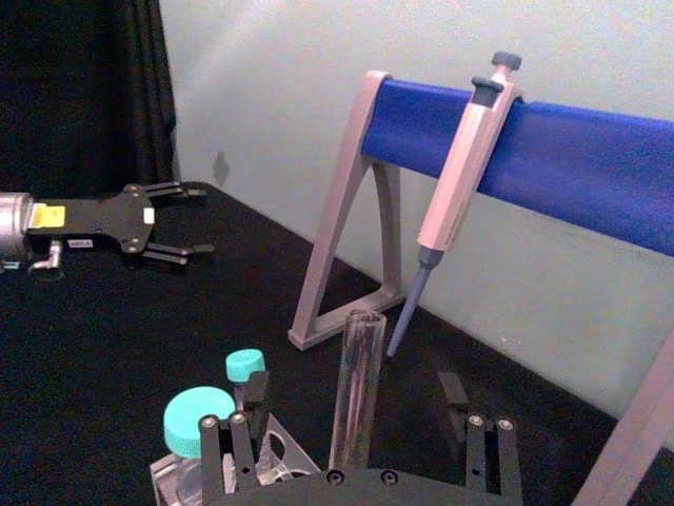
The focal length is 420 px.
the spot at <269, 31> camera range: 62 centimeters.
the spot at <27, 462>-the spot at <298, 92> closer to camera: The spot at <27, 462>.
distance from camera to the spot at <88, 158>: 90 centimeters.
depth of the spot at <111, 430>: 33 centimeters.
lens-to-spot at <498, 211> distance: 43 centimeters.
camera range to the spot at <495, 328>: 46 centimeters.
